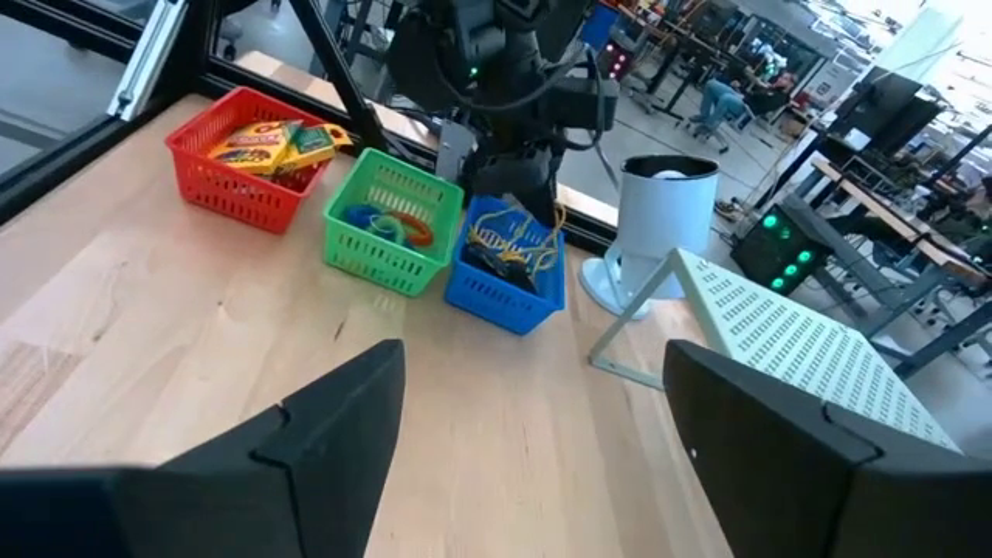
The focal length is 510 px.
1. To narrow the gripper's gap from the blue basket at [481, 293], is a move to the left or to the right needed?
Left.
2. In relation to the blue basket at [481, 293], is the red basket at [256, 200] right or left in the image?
Left.
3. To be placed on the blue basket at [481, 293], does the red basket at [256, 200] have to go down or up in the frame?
Down.
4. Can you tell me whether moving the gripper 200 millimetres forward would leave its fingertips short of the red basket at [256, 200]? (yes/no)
Yes.
